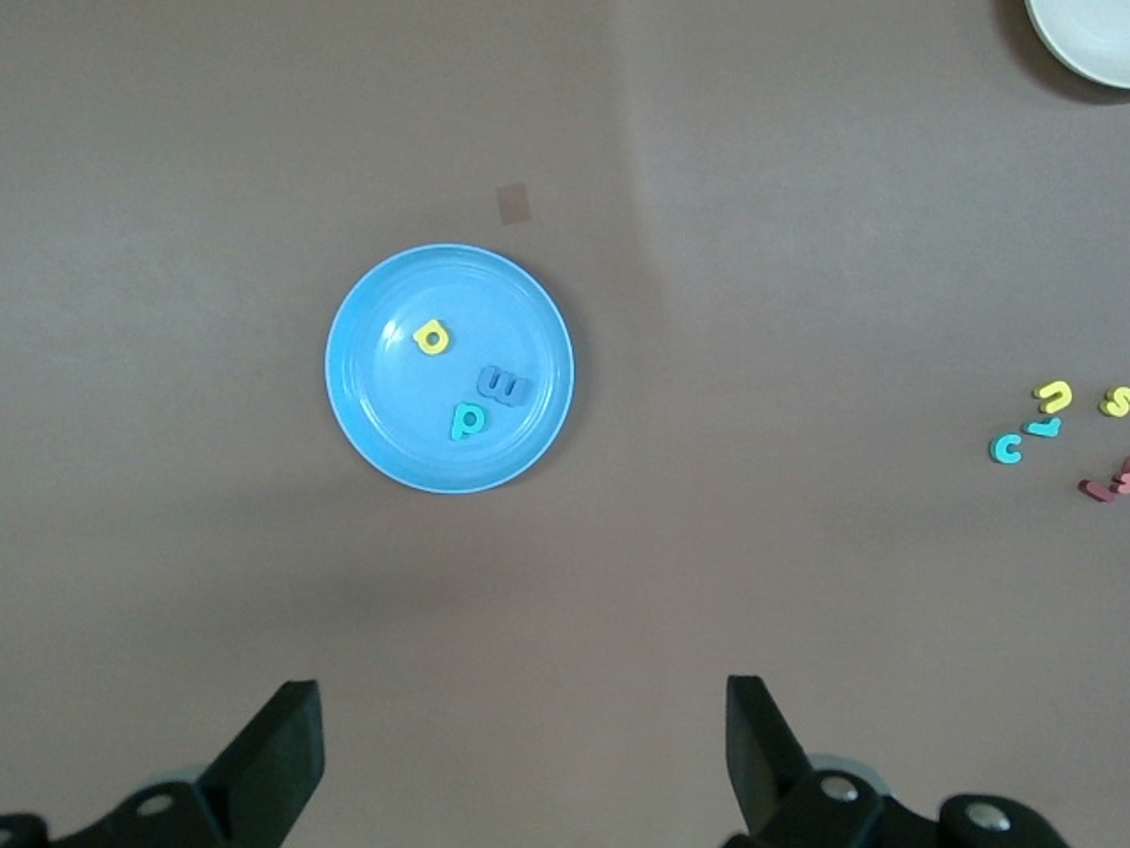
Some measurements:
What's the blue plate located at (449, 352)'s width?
Roughly 19.6 centimeters.
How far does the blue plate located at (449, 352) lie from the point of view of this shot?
Close to 56.1 centimeters.
